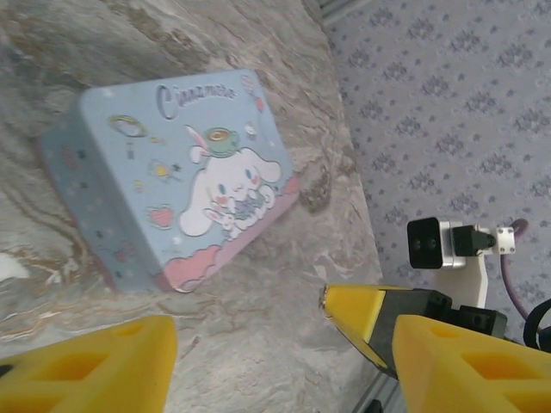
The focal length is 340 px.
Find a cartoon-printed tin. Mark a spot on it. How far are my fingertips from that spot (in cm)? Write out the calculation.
Where the fingertips would meet: at (280, 331), depth ≈ 9.3 cm
Cartoon-printed tin: at (170, 172), depth ≈ 21.5 cm
Forward = object depth − fingertip depth = 21.5 − 9.3 = 12.2 cm
Right of the fingertips ≈ -6.7 cm
Down from the fingertips ≈ -5.6 cm
Total distance = √(forward² + right² + down²) = √(12.2² + (-6.7)² + (-5.6)²) = 15.0 cm
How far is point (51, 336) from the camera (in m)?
0.209
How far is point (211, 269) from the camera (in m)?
0.226
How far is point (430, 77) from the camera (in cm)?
63.1
